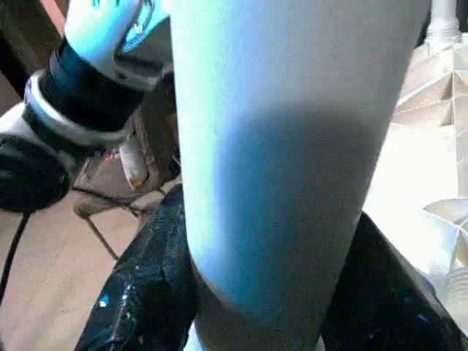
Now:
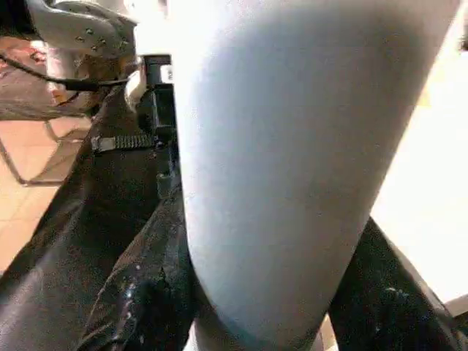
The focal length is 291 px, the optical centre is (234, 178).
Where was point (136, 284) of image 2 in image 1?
on the gripper
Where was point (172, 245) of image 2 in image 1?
on the gripper
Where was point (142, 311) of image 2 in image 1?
on the gripper
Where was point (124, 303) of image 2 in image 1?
on the gripper
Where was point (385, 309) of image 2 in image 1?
on the gripper
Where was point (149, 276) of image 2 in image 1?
on the gripper
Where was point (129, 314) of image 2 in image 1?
on the gripper
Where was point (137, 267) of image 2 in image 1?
on the gripper
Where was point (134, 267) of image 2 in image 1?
on the gripper
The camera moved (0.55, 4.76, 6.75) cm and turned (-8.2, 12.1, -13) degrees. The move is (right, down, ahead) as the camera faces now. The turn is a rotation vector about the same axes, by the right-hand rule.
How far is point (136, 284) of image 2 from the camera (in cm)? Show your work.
In image 1: it moves with the camera, so can't triangulate
Estimated depth ≈ 5.7 cm
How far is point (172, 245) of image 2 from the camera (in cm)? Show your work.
In image 1: it moves with the camera, so can't triangulate
Estimated depth ≈ 6.8 cm
